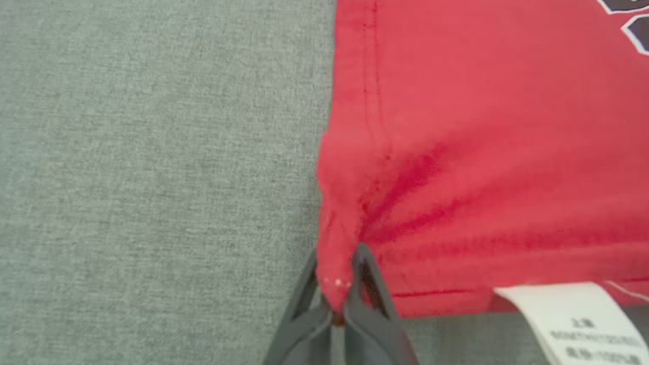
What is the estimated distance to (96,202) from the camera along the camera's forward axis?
12.6 cm

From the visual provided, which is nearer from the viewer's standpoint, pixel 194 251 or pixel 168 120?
pixel 194 251

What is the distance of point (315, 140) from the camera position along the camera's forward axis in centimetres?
14.6

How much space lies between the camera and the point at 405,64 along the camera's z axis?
17.8 cm

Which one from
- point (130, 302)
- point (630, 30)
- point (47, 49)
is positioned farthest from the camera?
point (630, 30)

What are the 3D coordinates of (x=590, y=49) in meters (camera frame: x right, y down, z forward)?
(0.121, -0.061, 0.192)

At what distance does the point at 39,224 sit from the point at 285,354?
0.311ft

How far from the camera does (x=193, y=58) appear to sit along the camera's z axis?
167mm

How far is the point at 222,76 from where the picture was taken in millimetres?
162

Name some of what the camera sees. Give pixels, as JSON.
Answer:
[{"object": "white label", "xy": [588, 337]}]

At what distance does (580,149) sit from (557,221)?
39 millimetres

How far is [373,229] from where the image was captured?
12.4 centimetres

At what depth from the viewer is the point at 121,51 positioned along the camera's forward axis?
0.168 metres

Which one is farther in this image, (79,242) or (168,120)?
(168,120)

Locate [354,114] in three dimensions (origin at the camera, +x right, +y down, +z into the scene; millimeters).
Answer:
(11, -24, 155)

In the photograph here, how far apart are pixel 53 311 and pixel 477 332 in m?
0.118

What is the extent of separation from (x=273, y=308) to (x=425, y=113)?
0.305 ft

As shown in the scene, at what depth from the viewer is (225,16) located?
186mm
